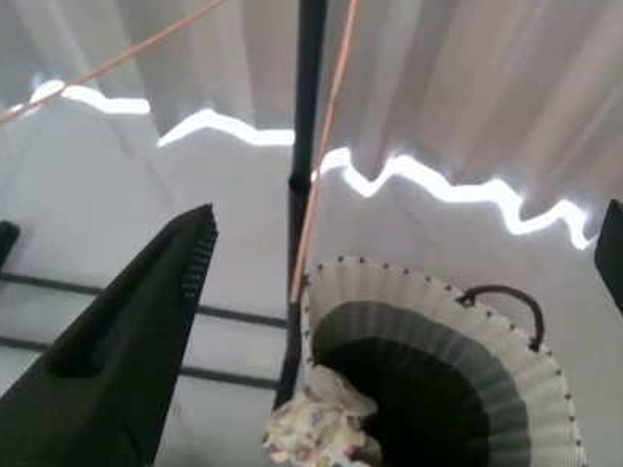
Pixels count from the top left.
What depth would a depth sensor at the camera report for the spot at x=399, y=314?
965 mm

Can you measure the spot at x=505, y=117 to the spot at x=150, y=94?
881 mm

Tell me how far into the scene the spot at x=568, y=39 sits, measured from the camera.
943 mm

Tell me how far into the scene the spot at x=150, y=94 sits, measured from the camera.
1346 mm

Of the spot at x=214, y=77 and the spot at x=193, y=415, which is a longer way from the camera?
the spot at x=214, y=77

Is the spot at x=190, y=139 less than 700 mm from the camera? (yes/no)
no

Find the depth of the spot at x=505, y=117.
1168 mm

